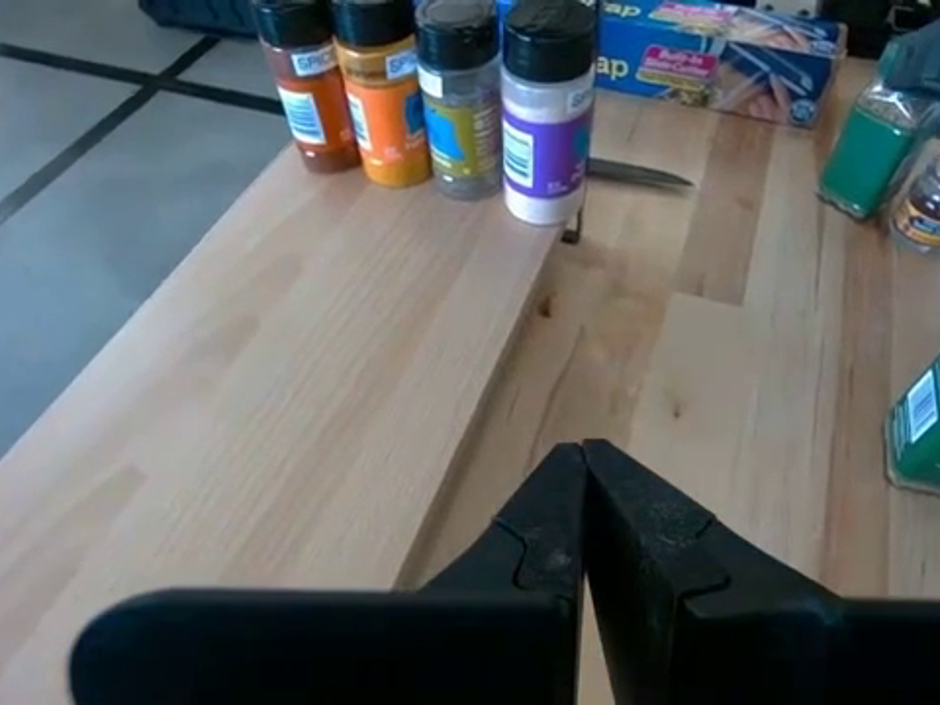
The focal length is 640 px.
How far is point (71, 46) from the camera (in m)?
2.123
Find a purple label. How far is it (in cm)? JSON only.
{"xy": [543, 147], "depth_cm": 32.7}
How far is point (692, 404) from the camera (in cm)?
34.7
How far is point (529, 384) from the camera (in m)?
0.357
